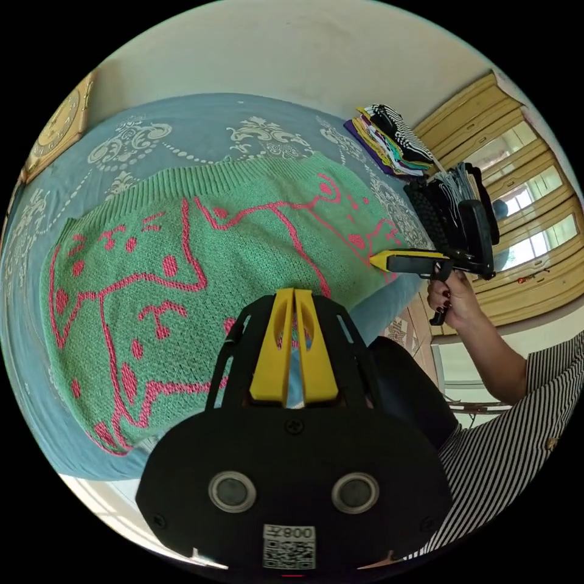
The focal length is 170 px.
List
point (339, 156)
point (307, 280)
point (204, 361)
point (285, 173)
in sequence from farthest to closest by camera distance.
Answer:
point (339, 156), point (285, 173), point (307, 280), point (204, 361)

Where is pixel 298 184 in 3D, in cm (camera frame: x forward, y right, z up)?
(32.5, 1.0, 24.5)

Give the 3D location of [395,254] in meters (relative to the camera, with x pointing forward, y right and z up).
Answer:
(0.258, 0.174, 0.074)

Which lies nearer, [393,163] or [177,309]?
[177,309]

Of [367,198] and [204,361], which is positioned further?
[367,198]

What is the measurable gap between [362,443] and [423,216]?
40.79 inches

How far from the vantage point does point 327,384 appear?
6.5cm

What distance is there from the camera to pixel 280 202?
0.26 m

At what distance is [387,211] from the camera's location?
54.3 cm

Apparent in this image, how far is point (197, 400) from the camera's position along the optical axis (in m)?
0.13

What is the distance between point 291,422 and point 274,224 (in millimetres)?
248

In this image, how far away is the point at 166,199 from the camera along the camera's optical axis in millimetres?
205

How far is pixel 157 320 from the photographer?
5.86 inches

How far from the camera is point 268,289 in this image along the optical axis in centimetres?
19.9

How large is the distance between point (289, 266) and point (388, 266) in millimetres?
180

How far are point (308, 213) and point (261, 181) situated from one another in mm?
111

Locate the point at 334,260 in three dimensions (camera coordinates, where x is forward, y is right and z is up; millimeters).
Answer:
(254, 63, 56)

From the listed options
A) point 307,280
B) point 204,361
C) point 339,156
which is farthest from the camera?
point 339,156

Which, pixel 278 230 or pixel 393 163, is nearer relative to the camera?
pixel 278 230

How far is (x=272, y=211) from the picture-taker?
25.1 cm

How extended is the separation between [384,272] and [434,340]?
229.5cm

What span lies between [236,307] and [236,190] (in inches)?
8.77

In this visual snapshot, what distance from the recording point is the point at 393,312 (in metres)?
0.39
